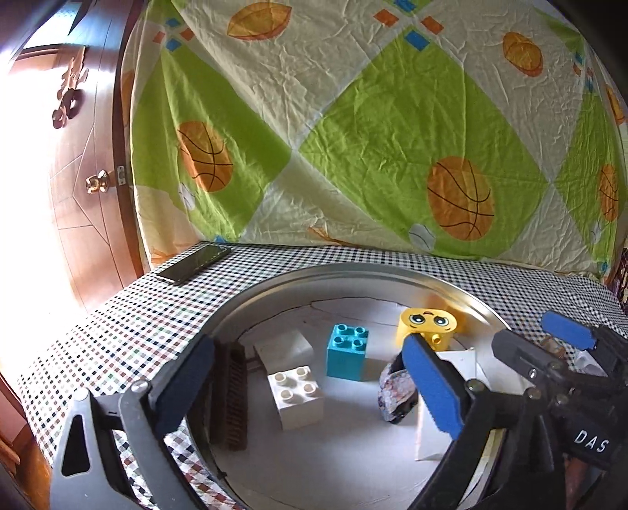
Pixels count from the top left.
further back: the spot at 399,88 or the spot at 172,221 = the spot at 172,221
nearest pick (the spot at 351,465, the spot at 293,299) = the spot at 351,465
depth to the spot at 349,64 = 30.2 cm
the spot at 121,375 to the spot at 210,86 straight line = 52.8 cm
distance from camera to the spot at 210,86 = 36.5 cm
line length the spot at 293,299 to the spot at 172,221 = 45.3 cm
the spot at 121,375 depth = 18.5 cm
